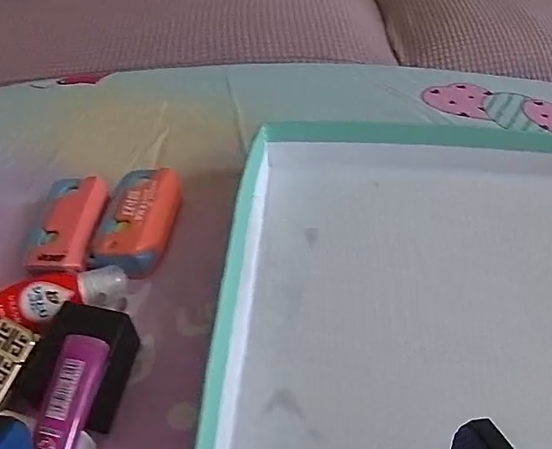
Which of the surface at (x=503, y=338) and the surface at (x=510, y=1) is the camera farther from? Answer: surface at (x=510, y=1)
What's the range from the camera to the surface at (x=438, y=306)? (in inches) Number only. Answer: 9.2
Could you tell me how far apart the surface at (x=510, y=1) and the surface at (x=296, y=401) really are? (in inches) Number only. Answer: 22.5
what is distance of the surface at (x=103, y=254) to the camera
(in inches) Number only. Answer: 10.0
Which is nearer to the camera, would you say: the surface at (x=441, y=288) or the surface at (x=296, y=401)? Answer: surface at (x=296, y=401)
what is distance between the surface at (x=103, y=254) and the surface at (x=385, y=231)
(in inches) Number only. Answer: 5.9
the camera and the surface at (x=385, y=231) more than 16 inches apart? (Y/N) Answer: N
